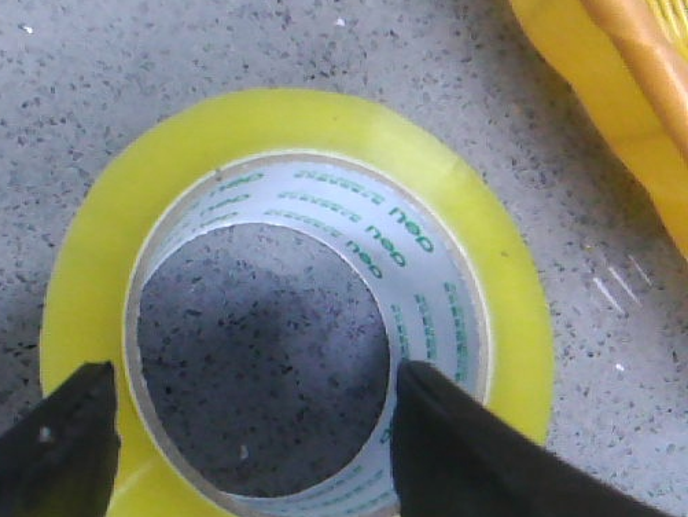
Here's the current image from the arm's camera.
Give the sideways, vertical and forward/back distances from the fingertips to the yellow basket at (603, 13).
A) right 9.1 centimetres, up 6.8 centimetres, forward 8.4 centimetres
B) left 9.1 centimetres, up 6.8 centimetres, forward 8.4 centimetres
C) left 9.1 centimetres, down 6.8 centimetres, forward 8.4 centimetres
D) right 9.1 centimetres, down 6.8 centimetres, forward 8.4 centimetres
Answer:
A
